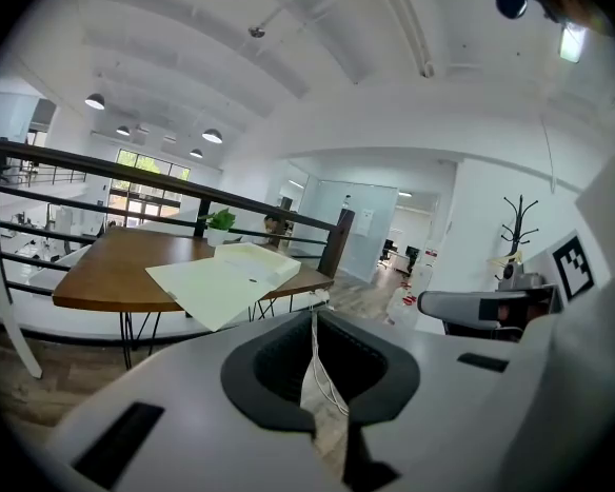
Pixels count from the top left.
I want to know how far the spot at pixel x=442, y=189 is from the camera. Tell me briefly.
Answer:
Along the camera's viewing axis, the spot at pixel x=442, y=189 is 8.5 ft out.
I want to know how far the spot at pixel x=421, y=297 is from the camera. Tell me briefly.
Answer:
Along the camera's viewing axis, the spot at pixel x=421, y=297 is 0.4 ft out.
I want to know how far the spot at pixel x=442, y=208 is from the camera. Tell me briefly.
Answer:
Along the camera's viewing axis, the spot at pixel x=442, y=208 is 8.5 ft out.
I want to know how far the spot at pixel x=291, y=132 is from the camera. Tell me briefly.
Answer:
Along the camera's viewing axis, the spot at pixel x=291, y=132 is 9.4 ft out.
I want to know how far the spot at pixel x=423, y=280 is from the camera. Tell me briefly.
Answer:
Along the camera's viewing axis, the spot at pixel x=423, y=280 is 7.3 ft out.
I want to know how far the spot at pixel x=313, y=247 is from the camera. Tell me briefly.
Answer:
Along the camera's viewing axis, the spot at pixel x=313, y=247 is 14.2 ft out.
What's the distance to the spot at pixel x=439, y=303 from the camera position? Tell me briefly.
Answer:
Seen from the camera, the spot at pixel x=439, y=303 lies at a depth of 0.4 ft.
